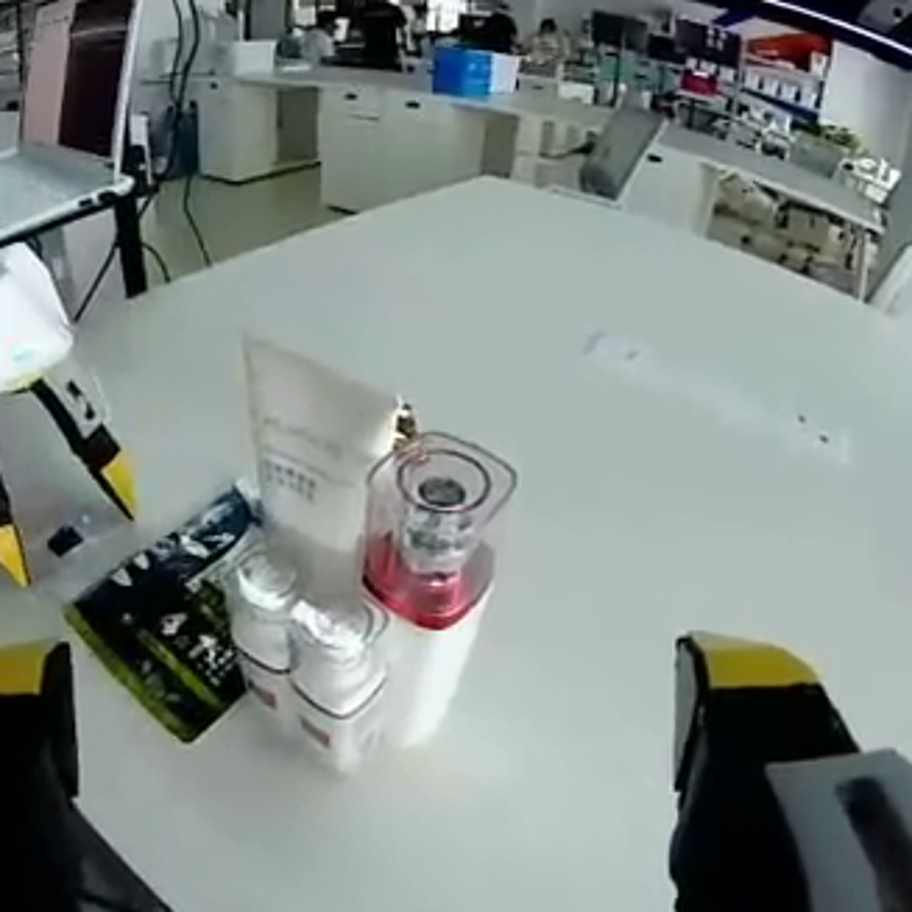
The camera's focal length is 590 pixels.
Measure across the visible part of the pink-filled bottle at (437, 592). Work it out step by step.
Real size: about 4.0 cm
Opposite edges: (364, 576), (484, 603)
Size in the image = sqrt((484 - 364)^2 + (603 - 576)^2) = 123 px
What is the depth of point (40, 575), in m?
0.305
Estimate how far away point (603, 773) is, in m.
0.223
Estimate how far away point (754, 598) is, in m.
0.307
